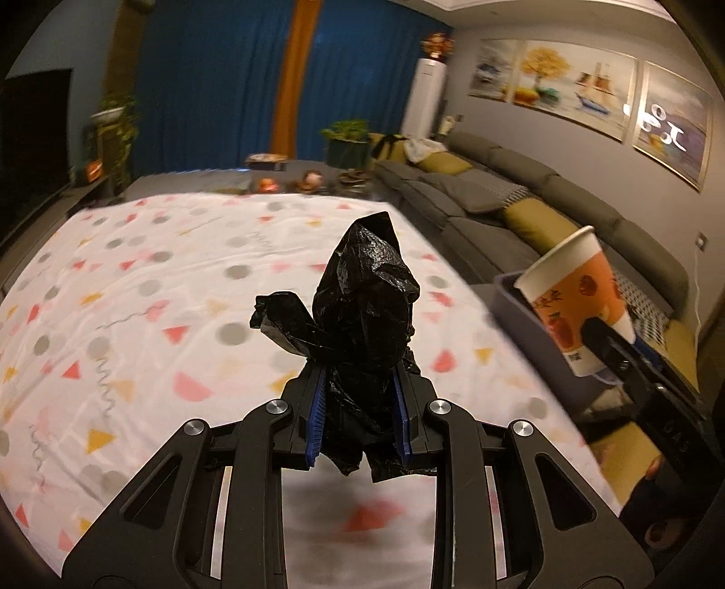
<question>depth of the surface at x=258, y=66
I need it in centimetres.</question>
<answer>Approx. 208.7 cm</answer>
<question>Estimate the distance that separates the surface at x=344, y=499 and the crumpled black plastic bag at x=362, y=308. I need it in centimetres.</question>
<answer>Approx. 15.5 cm</answer>
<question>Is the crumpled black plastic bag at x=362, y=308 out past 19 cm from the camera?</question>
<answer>No</answer>
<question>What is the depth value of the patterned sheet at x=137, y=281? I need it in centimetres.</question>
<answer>Approx. 26.6 cm</answer>
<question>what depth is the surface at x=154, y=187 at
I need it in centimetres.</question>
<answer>Approx. 207.6 cm</answer>
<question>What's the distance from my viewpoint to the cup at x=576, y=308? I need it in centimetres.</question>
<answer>Approx. 12.6 cm</answer>
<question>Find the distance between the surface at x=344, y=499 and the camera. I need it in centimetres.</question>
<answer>Approx. 15.2 cm</answer>
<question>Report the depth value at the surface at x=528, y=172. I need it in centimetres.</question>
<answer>Approx. 171.8 cm</answer>
